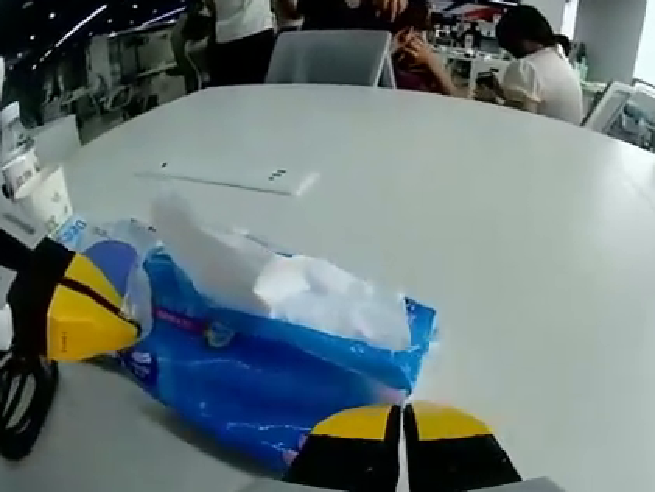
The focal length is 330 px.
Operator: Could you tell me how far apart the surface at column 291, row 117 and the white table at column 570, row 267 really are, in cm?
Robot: roughly 53.8 cm
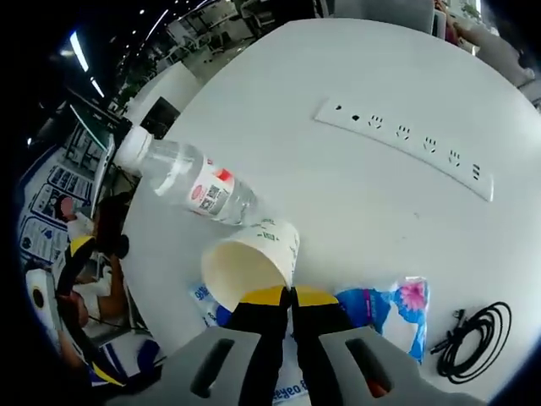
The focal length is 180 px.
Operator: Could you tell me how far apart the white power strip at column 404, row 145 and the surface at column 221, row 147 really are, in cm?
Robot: roughly 31.3 cm
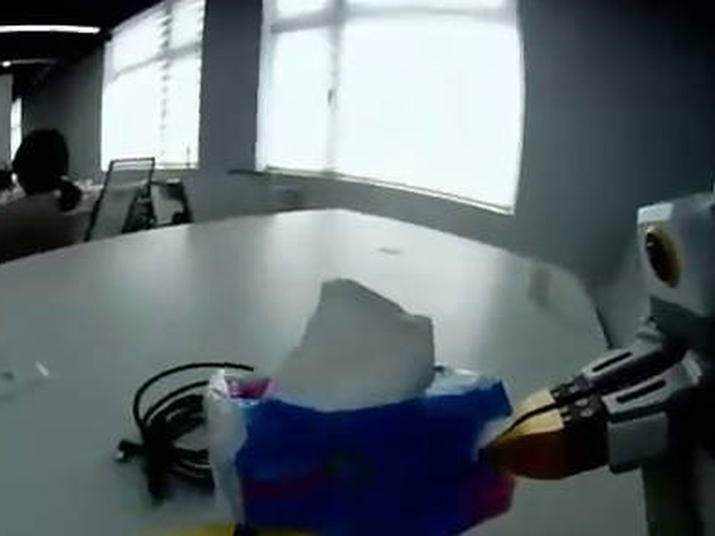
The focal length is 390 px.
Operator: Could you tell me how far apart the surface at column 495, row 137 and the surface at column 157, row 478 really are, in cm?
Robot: roughly 213.9 cm
